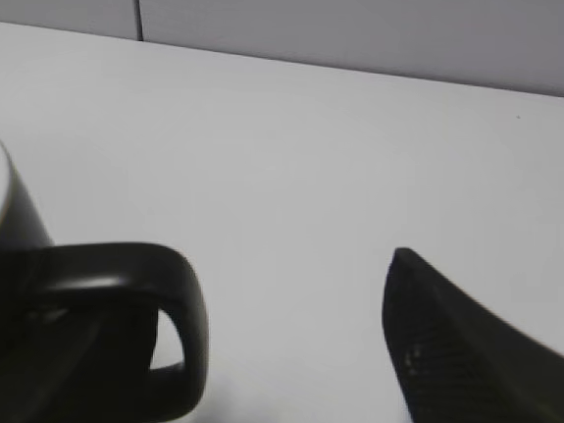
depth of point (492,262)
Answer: 7.8 inches
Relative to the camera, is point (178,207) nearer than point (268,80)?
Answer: yes
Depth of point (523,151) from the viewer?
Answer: 10.3 inches
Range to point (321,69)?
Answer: 12.7 inches
